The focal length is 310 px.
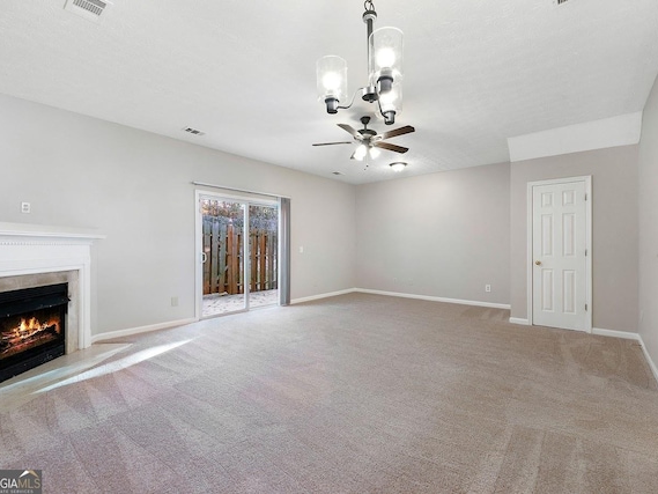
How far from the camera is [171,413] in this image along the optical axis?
2362 mm

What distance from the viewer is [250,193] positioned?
234 inches

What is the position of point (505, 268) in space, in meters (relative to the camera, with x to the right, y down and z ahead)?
(3.45, 0.42, 5.93)

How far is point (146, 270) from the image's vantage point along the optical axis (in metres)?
4.56

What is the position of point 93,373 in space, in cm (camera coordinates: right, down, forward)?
(-229, 122, 311)

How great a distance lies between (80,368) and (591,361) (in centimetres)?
532

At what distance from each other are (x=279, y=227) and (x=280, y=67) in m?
3.94

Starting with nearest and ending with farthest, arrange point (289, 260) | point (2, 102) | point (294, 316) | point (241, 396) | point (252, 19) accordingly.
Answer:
1. point (252, 19)
2. point (241, 396)
3. point (2, 102)
4. point (294, 316)
5. point (289, 260)

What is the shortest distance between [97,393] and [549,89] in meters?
5.10

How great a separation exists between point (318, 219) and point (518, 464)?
5968 millimetres

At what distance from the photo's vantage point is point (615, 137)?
3960 millimetres

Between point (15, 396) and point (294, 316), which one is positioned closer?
point (15, 396)

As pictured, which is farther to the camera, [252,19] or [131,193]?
[131,193]

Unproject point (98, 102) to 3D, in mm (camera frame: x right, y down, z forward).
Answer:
(-2599, -1640, 3617)

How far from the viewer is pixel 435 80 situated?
299 centimetres

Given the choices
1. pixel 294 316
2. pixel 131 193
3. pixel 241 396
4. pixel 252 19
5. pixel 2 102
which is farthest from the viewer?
pixel 294 316

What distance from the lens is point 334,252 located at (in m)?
7.69

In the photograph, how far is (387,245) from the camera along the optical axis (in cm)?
767

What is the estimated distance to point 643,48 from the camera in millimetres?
2434

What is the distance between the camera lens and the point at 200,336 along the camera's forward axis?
432 centimetres

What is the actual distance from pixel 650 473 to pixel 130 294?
5319 mm

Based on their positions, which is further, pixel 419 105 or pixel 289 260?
pixel 289 260

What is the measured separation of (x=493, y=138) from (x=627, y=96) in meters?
1.52
